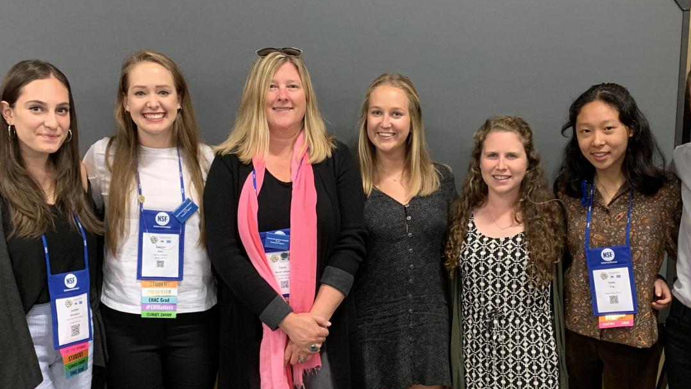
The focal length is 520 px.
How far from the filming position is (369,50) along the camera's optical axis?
2.48 m

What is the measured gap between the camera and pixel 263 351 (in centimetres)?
189

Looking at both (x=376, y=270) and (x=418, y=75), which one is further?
(x=418, y=75)

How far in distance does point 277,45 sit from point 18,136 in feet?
3.85

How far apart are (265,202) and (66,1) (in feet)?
4.80

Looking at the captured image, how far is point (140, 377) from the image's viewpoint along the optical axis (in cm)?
193

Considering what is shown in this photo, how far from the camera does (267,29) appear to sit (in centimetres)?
247

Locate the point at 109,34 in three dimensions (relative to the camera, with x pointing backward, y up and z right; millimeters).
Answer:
(-2456, 754, -1108)

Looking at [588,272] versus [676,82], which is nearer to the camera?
[588,272]

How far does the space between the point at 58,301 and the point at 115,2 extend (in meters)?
1.43

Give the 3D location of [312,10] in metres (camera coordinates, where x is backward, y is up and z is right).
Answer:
(-2.46, 0.87, -0.16)

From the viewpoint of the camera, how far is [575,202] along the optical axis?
83.9 inches

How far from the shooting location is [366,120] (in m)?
2.25

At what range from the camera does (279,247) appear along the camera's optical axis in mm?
1884

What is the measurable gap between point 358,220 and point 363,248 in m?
0.11

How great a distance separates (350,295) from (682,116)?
1.90 meters

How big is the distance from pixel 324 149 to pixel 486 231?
73 cm

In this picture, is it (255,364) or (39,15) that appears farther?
(39,15)

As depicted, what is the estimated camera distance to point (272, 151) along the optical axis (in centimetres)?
204

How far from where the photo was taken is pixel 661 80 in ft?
8.23

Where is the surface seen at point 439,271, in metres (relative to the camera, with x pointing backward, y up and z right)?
(-2.14, -0.32, 0.39)
